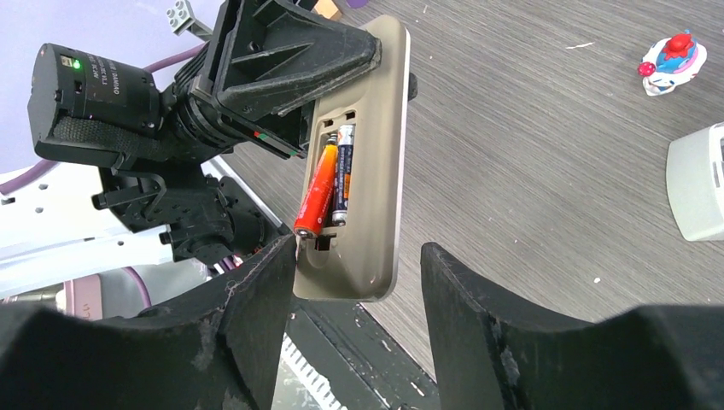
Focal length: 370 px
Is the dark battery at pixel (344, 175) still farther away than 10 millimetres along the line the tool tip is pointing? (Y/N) Y
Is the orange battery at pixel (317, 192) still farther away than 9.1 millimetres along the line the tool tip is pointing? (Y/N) Y
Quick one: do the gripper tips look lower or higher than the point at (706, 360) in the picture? higher
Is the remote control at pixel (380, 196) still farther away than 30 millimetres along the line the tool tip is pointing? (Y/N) N
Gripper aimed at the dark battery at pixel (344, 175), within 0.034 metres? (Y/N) Y
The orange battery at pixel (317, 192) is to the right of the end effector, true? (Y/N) N
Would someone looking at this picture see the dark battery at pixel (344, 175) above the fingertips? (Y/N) Y
